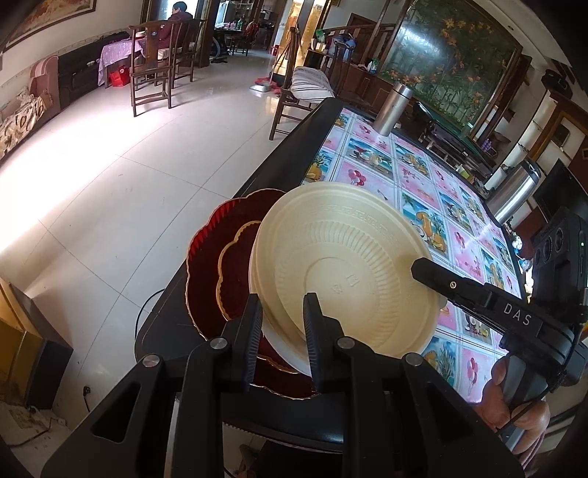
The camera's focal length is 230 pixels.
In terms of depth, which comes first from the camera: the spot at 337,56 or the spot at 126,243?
The spot at 126,243.

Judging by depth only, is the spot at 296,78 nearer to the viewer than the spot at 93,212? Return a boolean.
False

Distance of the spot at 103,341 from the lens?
68.5 centimetres.

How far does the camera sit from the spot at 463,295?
11.0 centimetres.

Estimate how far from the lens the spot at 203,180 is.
134.7 centimetres.

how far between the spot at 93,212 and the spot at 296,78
158.0 centimetres.

